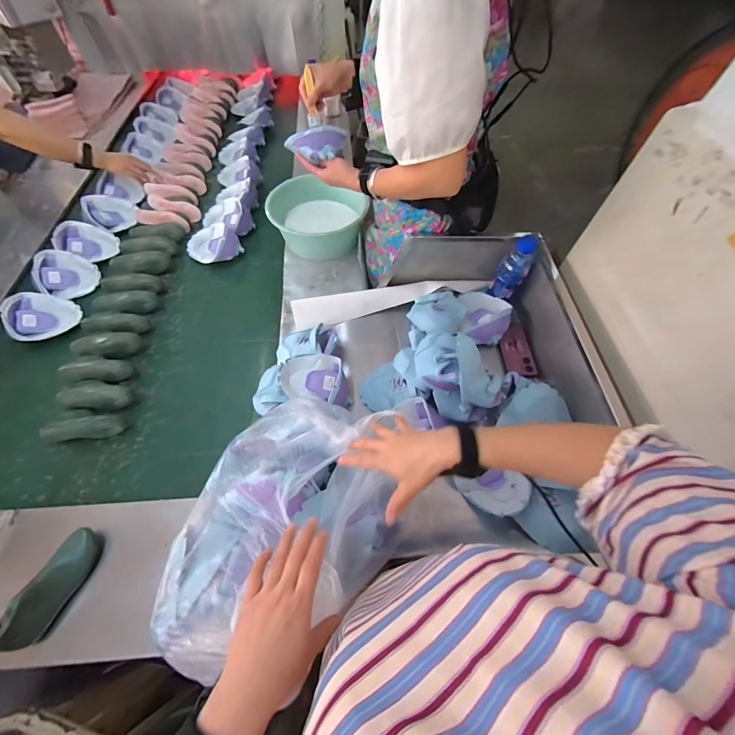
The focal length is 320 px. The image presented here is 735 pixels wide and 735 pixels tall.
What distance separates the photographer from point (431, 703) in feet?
0.654

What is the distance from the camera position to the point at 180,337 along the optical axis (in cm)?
89.3

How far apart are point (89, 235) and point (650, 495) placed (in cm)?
146.3

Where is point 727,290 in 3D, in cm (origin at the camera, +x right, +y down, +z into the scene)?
(49.1, -10.6, 43.7)

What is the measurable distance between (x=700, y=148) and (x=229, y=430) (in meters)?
0.997

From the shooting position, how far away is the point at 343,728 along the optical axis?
20.5 cm

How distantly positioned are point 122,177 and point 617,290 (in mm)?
1563

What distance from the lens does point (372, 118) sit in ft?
2.253

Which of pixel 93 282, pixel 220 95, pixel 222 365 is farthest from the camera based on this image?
pixel 220 95

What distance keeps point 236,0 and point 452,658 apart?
2.308 m

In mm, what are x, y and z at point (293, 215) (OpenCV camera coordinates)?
(-238, -488, 1027)

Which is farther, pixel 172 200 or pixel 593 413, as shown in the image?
pixel 172 200

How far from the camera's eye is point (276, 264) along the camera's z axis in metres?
1.017

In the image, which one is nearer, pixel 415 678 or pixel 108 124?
pixel 415 678

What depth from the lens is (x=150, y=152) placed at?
132.3 centimetres

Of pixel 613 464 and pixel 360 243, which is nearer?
pixel 613 464

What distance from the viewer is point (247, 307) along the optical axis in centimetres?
95.6

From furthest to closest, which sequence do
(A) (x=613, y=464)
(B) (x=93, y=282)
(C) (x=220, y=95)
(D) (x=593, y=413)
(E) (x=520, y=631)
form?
1. (C) (x=220, y=95)
2. (B) (x=93, y=282)
3. (D) (x=593, y=413)
4. (A) (x=613, y=464)
5. (E) (x=520, y=631)

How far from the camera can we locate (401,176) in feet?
2.074

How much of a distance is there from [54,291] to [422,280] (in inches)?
41.92

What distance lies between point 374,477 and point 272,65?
2120mm

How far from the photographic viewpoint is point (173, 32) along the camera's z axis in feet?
5.009

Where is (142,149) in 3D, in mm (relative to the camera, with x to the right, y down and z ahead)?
(-919, -891, 1307)
